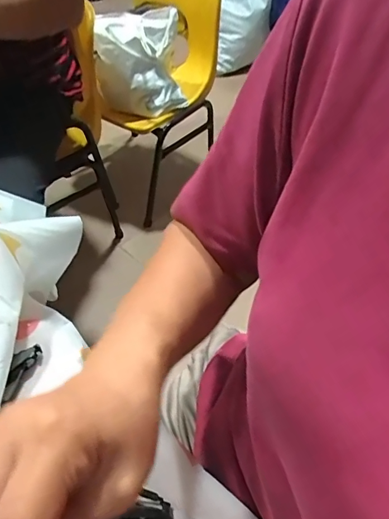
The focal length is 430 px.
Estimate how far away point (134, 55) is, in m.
1.067
